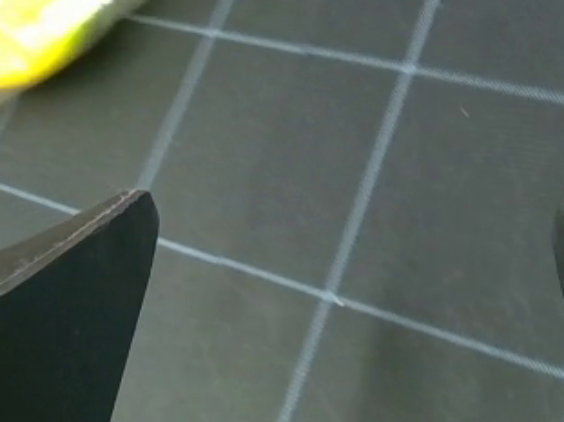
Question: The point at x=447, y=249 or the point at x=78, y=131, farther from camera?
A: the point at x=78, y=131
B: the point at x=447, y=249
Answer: A

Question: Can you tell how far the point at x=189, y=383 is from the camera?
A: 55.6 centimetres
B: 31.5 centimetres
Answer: B

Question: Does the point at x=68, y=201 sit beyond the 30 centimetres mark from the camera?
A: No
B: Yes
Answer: B

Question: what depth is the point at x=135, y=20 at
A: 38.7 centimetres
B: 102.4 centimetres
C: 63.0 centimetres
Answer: A

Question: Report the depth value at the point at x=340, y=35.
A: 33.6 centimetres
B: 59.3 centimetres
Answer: A

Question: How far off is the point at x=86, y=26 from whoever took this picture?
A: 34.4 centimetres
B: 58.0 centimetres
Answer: A

